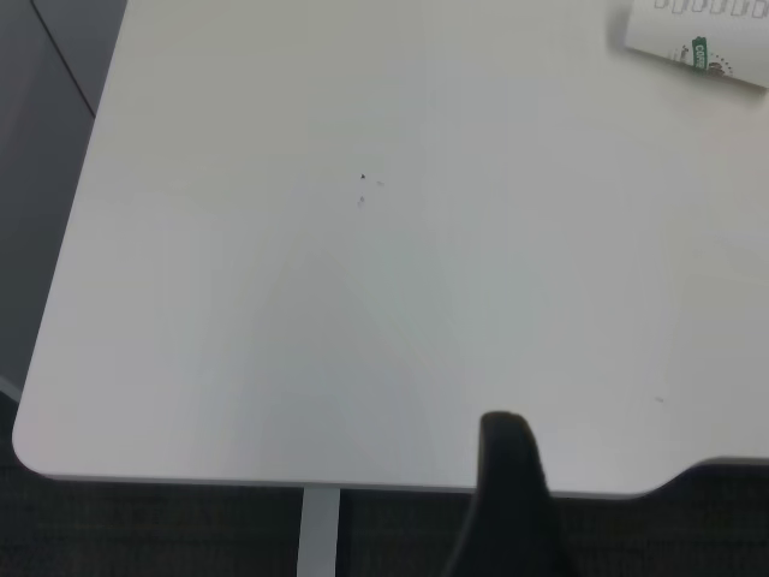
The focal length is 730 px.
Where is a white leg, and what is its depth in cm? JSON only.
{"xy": [316, 559], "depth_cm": 133.2}
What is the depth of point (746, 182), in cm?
55.8
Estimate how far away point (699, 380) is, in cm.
49.3
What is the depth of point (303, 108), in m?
0.604
